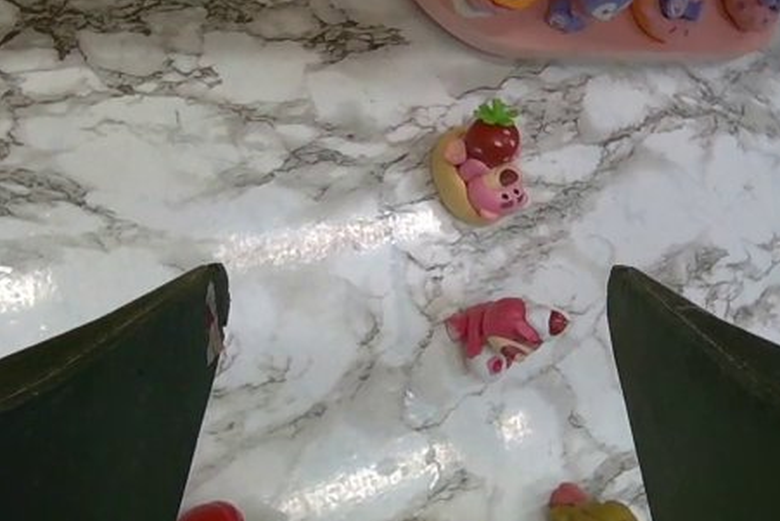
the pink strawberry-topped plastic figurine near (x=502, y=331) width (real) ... 0.036 m
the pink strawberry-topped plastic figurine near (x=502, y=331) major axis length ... 0.050 m
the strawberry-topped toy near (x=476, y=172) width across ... 0.052 m
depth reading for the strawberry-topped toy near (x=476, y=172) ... 0.393 m
